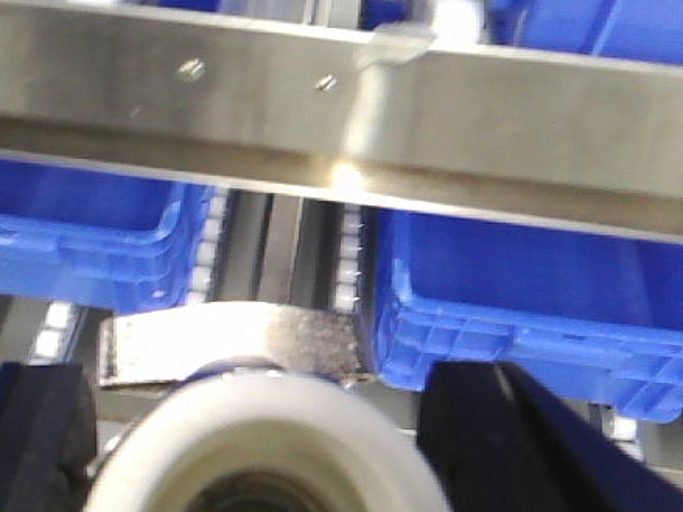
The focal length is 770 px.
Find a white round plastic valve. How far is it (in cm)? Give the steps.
Pixel: (237, 450)
Edges: (92, 489), (441, 489)
Size in the image = 441 - 92 = 349 px
True size ~ 4.1 cm
Depth = focal length * true size / size in the image = 770 * 4.1 / 349 = 9.0 cm
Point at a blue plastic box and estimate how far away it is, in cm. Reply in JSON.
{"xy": [596, 326], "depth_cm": 73.0}
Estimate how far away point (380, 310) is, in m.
0.829
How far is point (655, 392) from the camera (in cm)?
79.6
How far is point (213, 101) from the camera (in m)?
0.339
